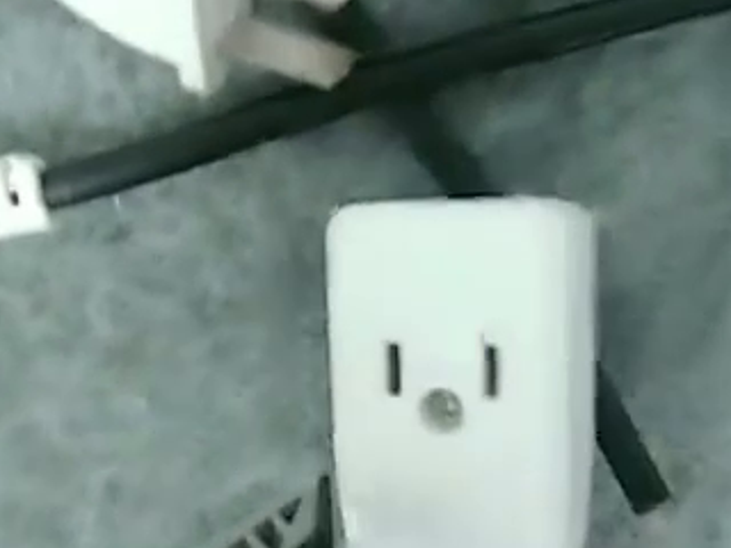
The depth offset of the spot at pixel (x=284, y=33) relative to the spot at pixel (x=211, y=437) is -22mm.
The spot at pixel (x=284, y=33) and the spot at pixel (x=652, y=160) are 44mm apart.
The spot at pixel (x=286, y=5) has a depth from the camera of 117mm.
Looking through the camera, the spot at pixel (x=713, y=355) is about 128mm away.
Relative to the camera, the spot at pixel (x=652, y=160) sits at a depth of 120mm.
